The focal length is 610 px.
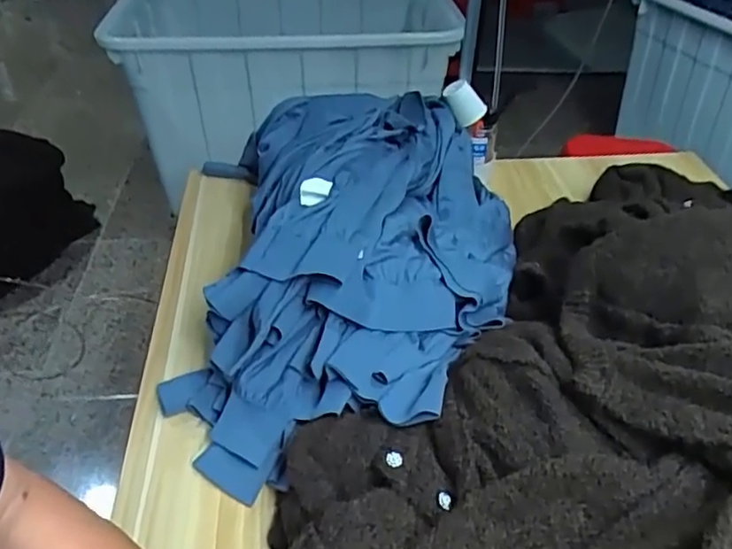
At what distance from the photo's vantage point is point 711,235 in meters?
0.607

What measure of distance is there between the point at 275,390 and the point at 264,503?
11.7 cm

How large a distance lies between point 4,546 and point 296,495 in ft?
0.923

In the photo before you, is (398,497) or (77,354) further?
(77,354)

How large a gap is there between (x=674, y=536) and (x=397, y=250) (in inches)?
16.04

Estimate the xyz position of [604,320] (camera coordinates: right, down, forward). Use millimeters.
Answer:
(250, 49, 641)

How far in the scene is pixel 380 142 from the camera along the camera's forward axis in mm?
946

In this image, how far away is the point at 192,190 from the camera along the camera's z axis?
110.2cm

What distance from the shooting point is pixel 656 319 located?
0.592 meters

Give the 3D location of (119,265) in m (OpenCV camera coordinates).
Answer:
(-0.811, -0.031, 2.004)

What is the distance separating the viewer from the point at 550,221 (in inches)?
36.10

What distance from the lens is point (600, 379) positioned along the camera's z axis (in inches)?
22.33

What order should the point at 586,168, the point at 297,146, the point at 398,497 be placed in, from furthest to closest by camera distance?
1. the point at 586,168
2. the point at 297,146
3. the point at 398,497

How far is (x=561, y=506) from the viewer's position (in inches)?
19.32

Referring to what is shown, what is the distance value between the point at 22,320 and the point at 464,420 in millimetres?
1636

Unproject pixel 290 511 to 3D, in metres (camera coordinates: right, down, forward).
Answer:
(-0.072, 0.226, 0.584)

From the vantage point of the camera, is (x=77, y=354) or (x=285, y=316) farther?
(x=77, y=354)

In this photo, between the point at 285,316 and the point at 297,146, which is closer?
the point at 285,316

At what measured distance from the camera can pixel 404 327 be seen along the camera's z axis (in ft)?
2.264

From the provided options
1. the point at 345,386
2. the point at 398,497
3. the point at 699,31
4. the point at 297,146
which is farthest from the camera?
the point at 699,31

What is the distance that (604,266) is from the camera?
2.164 feet

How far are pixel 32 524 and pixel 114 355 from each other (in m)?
1.436
